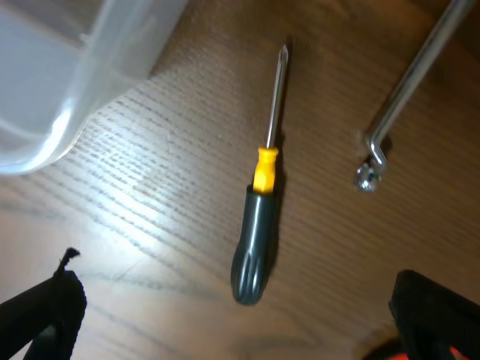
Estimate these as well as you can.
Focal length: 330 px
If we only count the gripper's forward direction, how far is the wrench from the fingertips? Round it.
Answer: Approximately 9 centimetres.
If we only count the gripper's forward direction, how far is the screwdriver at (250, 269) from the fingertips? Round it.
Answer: Approximately 8 centimetres.
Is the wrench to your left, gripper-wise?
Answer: Nope.
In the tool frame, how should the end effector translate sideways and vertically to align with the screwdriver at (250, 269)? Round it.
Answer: 1 centimetre to the right, then 6 centimetres down.
